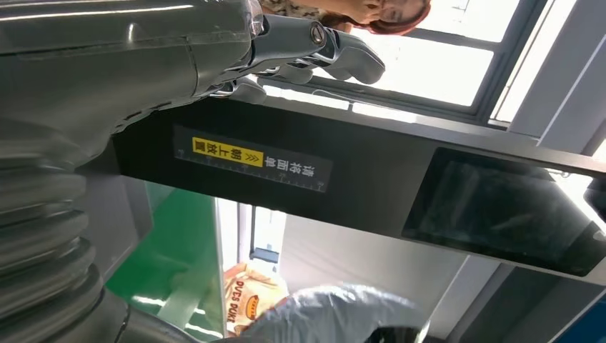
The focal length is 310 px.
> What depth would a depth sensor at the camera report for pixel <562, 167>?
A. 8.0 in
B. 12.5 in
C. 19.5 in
A
